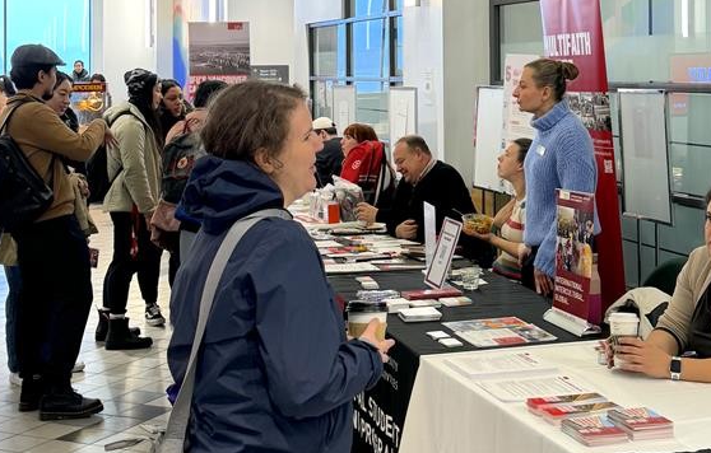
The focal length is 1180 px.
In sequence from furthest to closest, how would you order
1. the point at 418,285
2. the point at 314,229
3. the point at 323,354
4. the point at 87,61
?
the point at 87,61 > the point at 314,229 > the point at 418,285 > the point at 323,354

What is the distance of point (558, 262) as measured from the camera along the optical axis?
376cm

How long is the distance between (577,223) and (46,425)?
3.02 metres

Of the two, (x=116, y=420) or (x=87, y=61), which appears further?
(x=87, y=61)

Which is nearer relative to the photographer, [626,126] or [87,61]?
[626,126]

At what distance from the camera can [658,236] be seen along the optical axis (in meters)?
6.16

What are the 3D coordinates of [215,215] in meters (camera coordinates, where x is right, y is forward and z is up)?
(-0.23, 1.94, 0.02)

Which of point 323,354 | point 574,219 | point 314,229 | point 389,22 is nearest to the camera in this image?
point 323,354

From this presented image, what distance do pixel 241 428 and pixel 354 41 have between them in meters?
9.61

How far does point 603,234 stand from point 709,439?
3.24 metres

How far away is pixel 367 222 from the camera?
271 inches

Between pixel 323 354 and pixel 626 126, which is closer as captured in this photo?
pixel 323 354

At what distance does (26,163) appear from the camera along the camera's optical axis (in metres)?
5.32

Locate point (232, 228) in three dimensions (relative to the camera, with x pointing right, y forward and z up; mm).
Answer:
(-197, 1924, -3)

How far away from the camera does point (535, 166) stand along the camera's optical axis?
5.00 meters

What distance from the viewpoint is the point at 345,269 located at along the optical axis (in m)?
5.10

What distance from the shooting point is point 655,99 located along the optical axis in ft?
18.8

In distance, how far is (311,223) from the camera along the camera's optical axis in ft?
23.1

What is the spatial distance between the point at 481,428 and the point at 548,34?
3667mm

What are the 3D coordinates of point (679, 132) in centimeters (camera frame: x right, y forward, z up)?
(167, 599, 49)

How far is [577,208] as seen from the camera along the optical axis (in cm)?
354

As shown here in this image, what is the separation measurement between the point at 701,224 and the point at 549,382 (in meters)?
3.04

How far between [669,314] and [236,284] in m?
1.99
